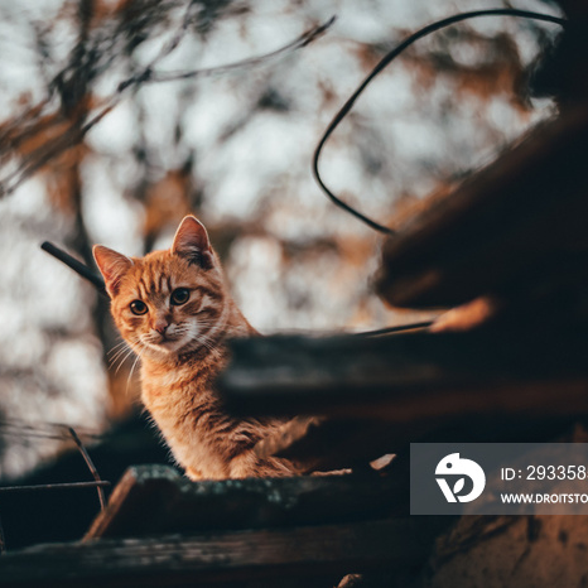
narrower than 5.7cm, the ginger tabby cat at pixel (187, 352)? No
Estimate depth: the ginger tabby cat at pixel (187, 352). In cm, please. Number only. 77.8
